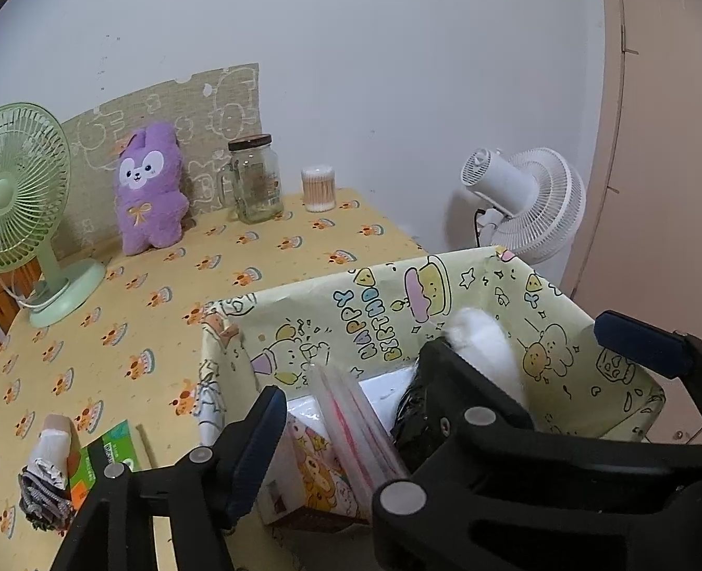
How far from the camera would you say the spot at pixel [593, 362] is (cm)? -> That's 13.2 cm.
Depth check: which is nearer the camera, the spot at pixel [583, 332] or the spot at pixel [183, 69]? -> The nearer one is the spot at pixel [583, 332].
the spot at pixel [491, 161] further from lens than the spot at pixel [326, 469] -> yes
